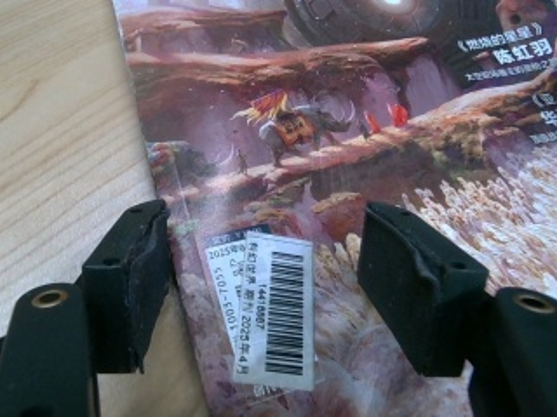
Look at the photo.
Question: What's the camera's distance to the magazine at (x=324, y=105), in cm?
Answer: 12.9

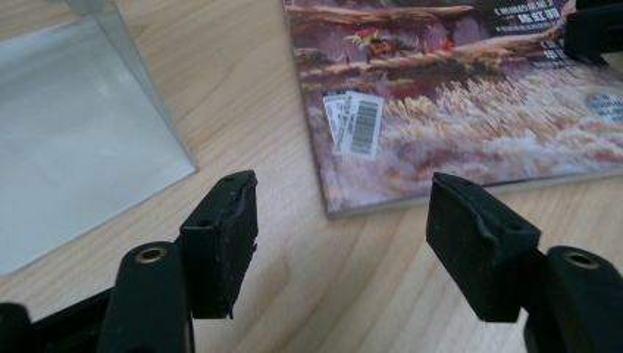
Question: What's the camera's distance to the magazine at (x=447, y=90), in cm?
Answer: 16.9

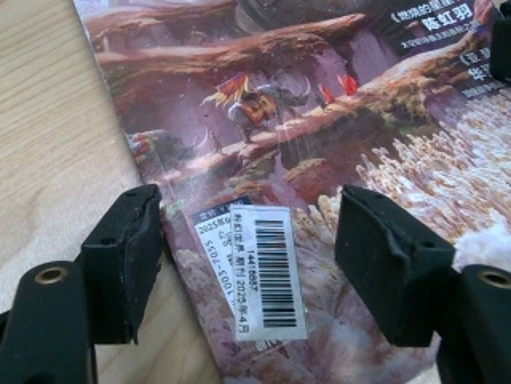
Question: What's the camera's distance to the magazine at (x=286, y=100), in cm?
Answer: 12.7

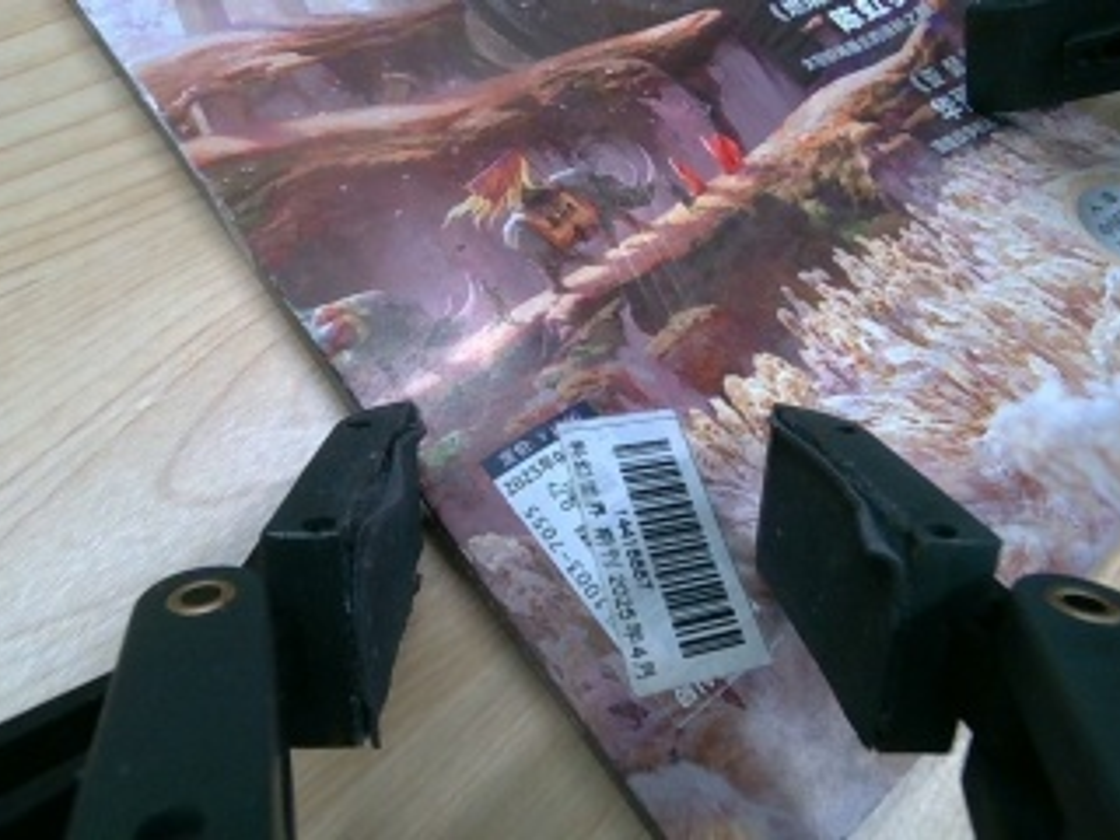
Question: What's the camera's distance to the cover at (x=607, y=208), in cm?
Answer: 13.8

